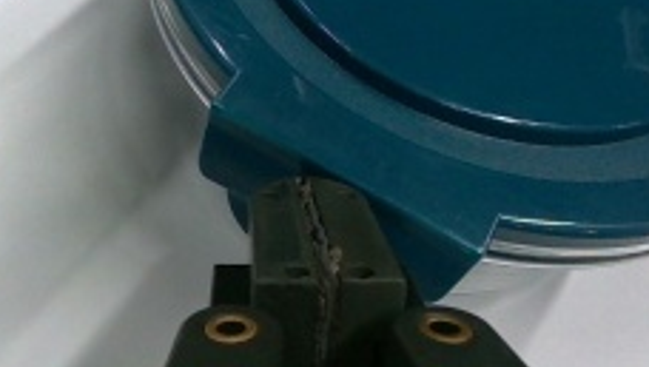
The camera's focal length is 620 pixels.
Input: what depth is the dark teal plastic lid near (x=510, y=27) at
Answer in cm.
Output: 11.0
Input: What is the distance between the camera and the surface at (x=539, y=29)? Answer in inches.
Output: 4.4
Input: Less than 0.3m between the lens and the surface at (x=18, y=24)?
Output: Yes
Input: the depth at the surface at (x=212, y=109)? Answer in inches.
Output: 3.6
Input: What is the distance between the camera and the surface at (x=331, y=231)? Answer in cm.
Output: 8.2
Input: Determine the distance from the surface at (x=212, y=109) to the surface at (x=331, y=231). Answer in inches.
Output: 1.1
